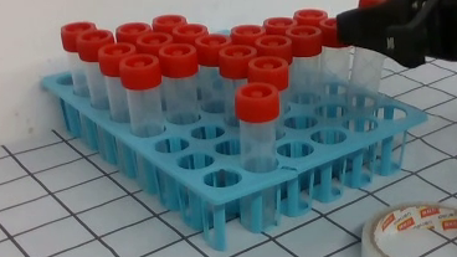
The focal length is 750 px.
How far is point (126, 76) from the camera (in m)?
0.55
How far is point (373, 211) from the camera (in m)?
0.57
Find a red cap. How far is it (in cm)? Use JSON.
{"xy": [257, 106], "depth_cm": 48.9}
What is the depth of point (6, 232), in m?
0.56
